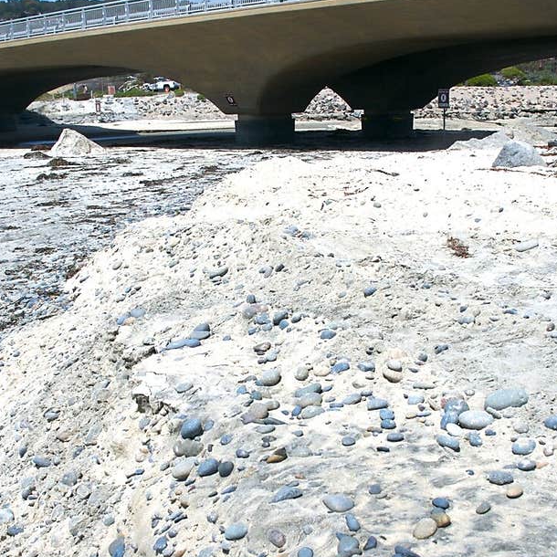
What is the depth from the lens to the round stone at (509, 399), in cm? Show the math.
Edge pixels: (484, 404), (528, 395)
True size parallel to the image plane ≈ 37.5 cm
Size in the image = √((528 − 484)² + (404 − 395)²) = 45 px
Focal length ≈ 800 px
Distance from the camera = focal length × true size ÷ size in the image = 800 × 37.5 ÷ 45 = 666.7 cm
